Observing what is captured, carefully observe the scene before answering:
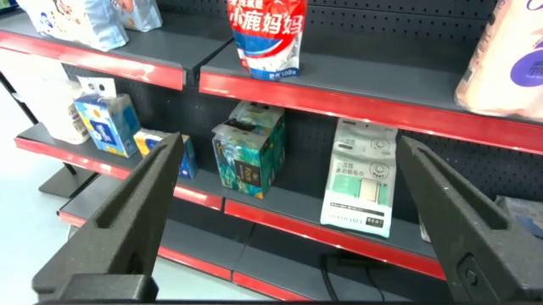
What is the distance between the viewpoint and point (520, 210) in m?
0.704

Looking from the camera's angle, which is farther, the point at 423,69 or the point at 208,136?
the point at 208,136

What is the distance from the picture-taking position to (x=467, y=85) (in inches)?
16.39

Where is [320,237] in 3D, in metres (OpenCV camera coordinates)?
(0.121, 0.203, 0.700)

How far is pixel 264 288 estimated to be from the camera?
921 millimetres

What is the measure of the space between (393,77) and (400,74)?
0.080ft

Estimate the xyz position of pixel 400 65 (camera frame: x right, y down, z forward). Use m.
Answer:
(0.244, -0.176, 0.530)

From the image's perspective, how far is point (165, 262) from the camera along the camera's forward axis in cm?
104.8

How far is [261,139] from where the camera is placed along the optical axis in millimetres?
670

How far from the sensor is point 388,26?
0.621m

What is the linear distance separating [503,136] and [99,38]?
2.403 feet

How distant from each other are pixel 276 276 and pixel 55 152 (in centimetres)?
84.4

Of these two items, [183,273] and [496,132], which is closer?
[496,132]

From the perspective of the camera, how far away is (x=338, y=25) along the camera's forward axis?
65.4cm

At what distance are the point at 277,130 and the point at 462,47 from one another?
0.448 meters

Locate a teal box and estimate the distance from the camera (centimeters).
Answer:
[249, 148], 65.5 centimeters

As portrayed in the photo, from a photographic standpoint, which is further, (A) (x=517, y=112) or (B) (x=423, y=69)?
(B) (x=423, y=69)

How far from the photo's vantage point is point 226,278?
37.65 inches
